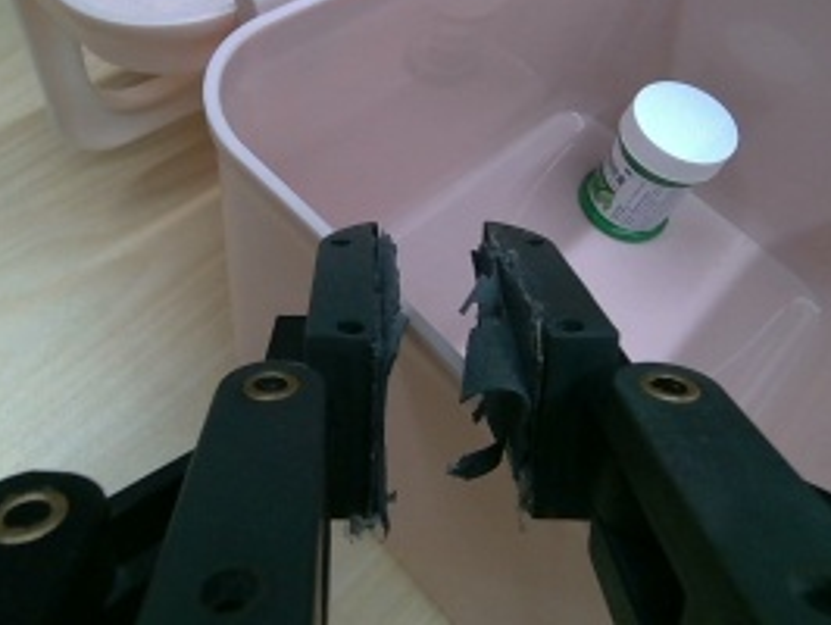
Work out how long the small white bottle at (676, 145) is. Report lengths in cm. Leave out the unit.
6.5
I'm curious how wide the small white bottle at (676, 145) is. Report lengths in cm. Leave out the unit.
3.3
